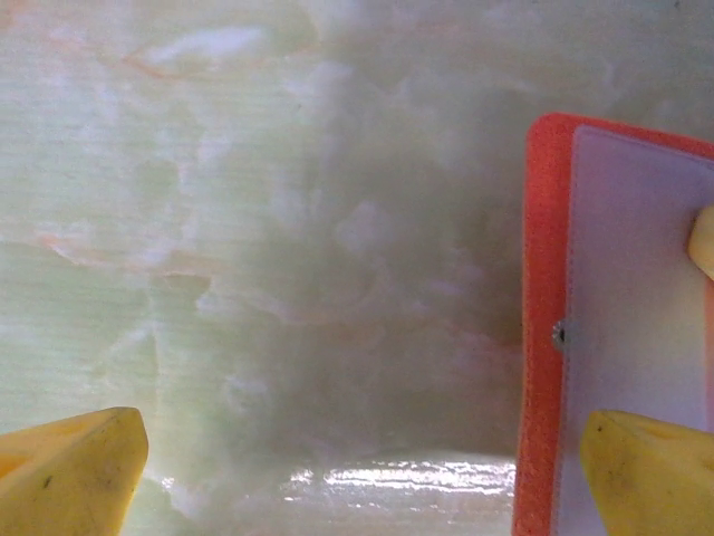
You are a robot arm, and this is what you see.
Query: What's the range from the camera to the point at (155, 299), in metres?
Result: approx. 0.114m
Query: how far between the point at (167, 122) and the point at (713, 125)
Report lengths in metres.
Result: approx. 0.154m
Query: What is the distance between the camera and the point at (713, 125), in metres?
Result: approx. 0.127m
Query: Kindly provide the distance between the point at (547, 391) and the point at (155, 299). Report lengths in metres.
Result: approx. 0.102m
Query: Estimate how far from the lens the point at (644, 372) is. Report lengths in metres.
Result: approx. 0.113m
Query: i need the depth for the point at (76, 189)
Report lengths in metres.
Result: approx. 0.112m
Query: Compute the norm of the vector from the point at (76, 189) to the point at (644, 372). Report lengths in metres.
Result: approx. 0.155m
